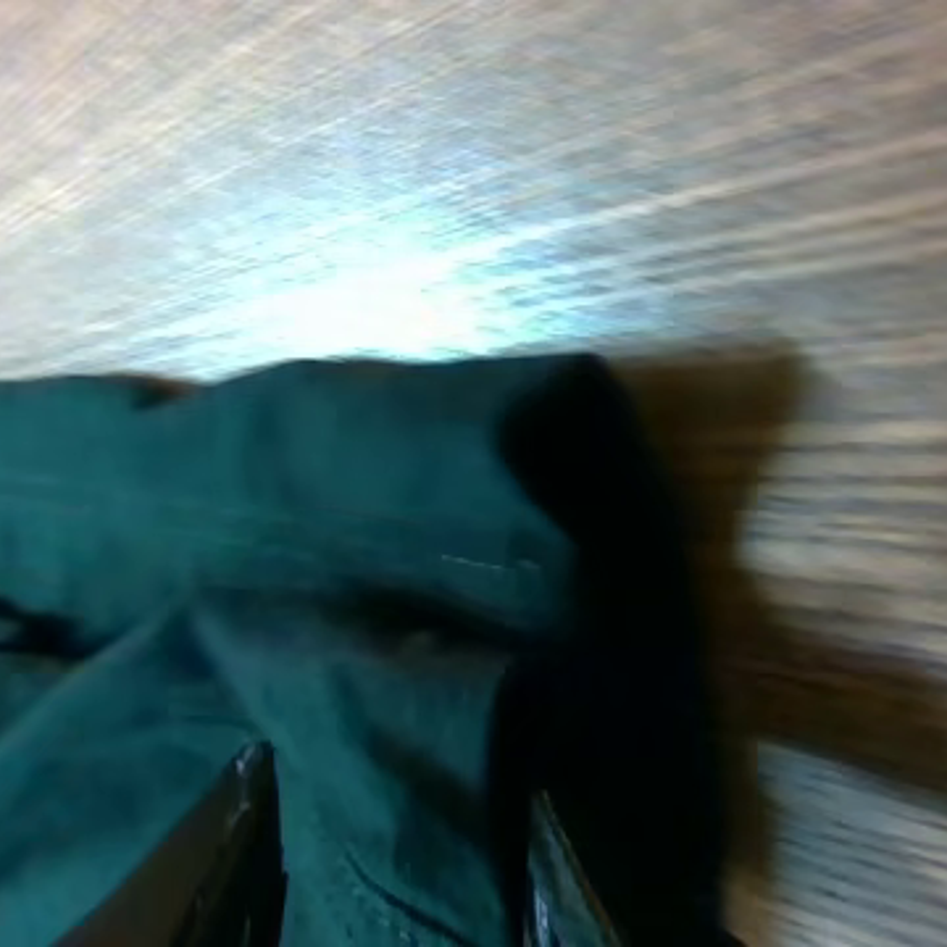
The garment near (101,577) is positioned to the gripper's left.
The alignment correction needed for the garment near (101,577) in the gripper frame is 71 mm left and 30 mm down.
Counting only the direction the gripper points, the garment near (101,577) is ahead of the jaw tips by 92 mm.
